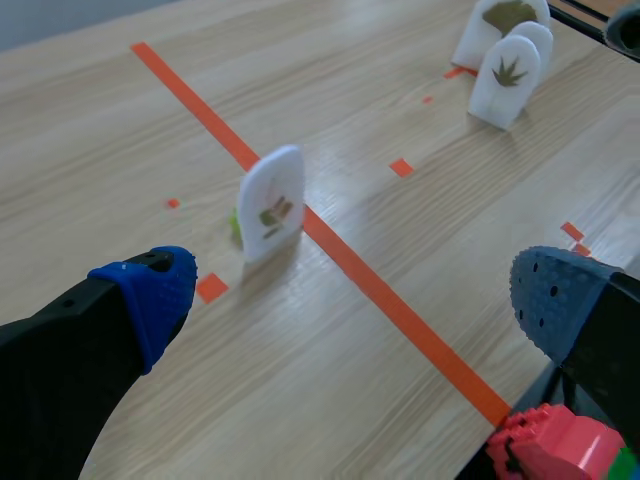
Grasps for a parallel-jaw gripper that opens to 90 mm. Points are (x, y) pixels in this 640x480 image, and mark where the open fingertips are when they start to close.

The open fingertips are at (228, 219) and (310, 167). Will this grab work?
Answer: Yes

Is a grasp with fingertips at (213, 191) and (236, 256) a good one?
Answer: No

